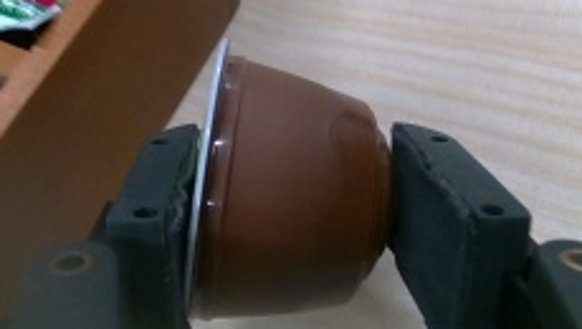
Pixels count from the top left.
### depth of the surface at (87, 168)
13.3 centimeters

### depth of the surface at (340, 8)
17.2 centimeters

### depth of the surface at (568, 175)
14.1 centimeters

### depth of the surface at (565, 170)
14.2 centimeters

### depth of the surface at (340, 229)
8.8 centimeters

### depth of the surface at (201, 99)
16.4 centimeters

